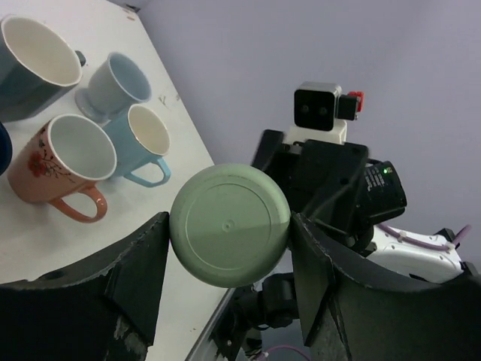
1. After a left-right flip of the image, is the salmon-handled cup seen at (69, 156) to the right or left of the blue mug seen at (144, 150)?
right
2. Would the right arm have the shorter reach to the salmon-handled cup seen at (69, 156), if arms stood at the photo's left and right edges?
no
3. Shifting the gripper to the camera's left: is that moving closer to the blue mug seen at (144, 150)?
yes
